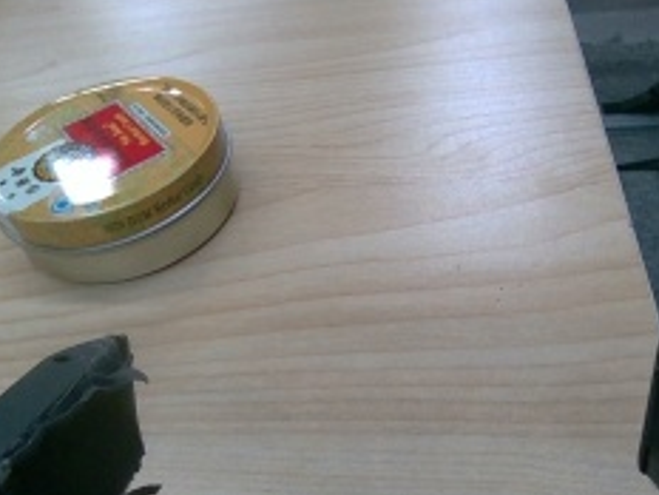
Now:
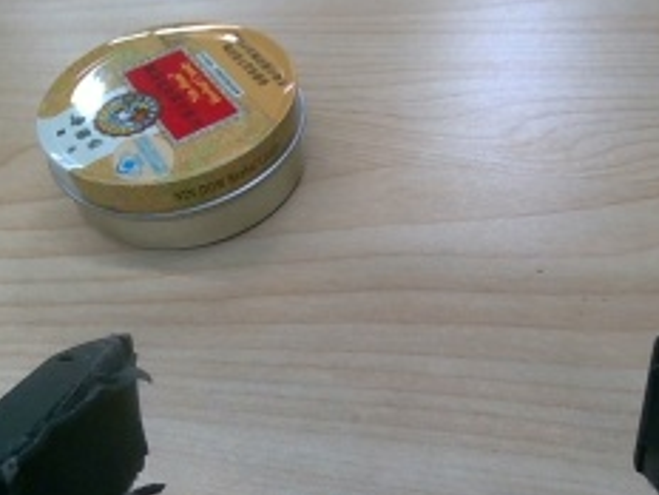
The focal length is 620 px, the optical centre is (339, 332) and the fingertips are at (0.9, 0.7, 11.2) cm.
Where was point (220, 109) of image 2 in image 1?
[148, 149]
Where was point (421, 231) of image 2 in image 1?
[348, 243]
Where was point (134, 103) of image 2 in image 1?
[71, 152]
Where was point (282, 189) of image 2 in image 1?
[215, 218]
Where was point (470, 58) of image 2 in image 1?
[388, 90]
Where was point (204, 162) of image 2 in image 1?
[131, 195]
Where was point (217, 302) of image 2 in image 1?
[155, 326]
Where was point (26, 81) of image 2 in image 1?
out of view
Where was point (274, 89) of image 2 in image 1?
[198, 128]
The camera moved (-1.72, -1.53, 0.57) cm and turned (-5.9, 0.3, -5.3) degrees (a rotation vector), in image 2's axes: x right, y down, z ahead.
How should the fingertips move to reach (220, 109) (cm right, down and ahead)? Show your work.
Match in image 1: (148, 149)
Lens distortion: small
With the camera's turn undone = (148, 149) rotated by (5.9, -0.3, 5.3) degrees = (158, 59)
Shift in x = 158 − 220 = -62 px
Pixels from centre = 158 − 339 = -181 px
Depth = (focal length × move right − pixels from centre × move ahead) ÷ shift = (620 × (-1.72) − (-181) × 0.57) ÷ (-62) = (-1066.4 − (-103.17)) ÷ (-62) = -963.23 ÷ (-62) = 15.5 cm
Right of the camera = (x − centre x) × depth ÷ focal length = (220 − 339) × 15.5 ÷ 620 = -3.0 cm
Down from the camera = (y − centre y) × depth ÷ focal length = (109 − 332) × 15.5 ÷ 620 = -5.6 cm
From the fingertips = (right, down, depth) − fingertips = (-3.0, -5.6, 15.5) − (0.9, 0.7, 11.2) = (-3.9, -6.3, 4.3) cm
Would closing now pinch that exact spot? no
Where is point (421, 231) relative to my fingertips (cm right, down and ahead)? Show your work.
Match in image 1: (348, 243)
Lens distortion: small
With the camera's turn undone = (348, 243) rotated by (5.9, -0.3, 5.3) degrees = (356, 178)
Shift in x = 356 − 421 = -65 px
Pixels from centre = 356 − 339 = 17 px
Depth = (focal length × move right − pixels from centre × move ahead) ÷ shift = (620 × (-1.72) − 17 × 0.57) ÷ (-65) = (-1066.4 − 9.69) ÷ (-65) = -1076.09 ÷ (-65) = 16.6 cm
Right of the camera = (x − centre x) × depth ÷ focal length = (421 − 339) × 16.6 ÷ 620 = 2.2 cm
Down from the camera = (y − centre y) × depth ÷ focal length = (231 − 332) × 16.6 ÷ 620 = -2.7 cm
From the fingertips = (right, down, depth) − fingertips = (2.2, -2.7, 16.6) − (0.9, 0.7, 11.2) = (1.3, -3.4, 5.4) cm
Would closing now pinch that exact spot? no
